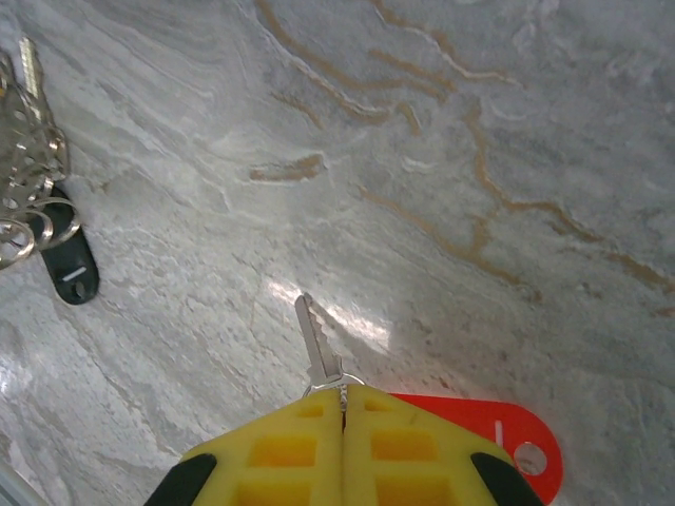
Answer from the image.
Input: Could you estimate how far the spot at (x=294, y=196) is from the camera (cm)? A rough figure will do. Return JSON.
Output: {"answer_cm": 11}
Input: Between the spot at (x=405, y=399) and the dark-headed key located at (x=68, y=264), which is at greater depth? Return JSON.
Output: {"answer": "dark-headed key located at (x=68, y=264)"}
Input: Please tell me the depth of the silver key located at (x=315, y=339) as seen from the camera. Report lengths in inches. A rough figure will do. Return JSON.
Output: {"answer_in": 5}
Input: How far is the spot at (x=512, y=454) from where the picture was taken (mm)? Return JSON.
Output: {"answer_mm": 94}
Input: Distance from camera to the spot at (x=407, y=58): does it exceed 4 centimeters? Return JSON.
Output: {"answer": true}
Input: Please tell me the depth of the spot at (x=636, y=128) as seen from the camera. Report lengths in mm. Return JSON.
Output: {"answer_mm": 75}
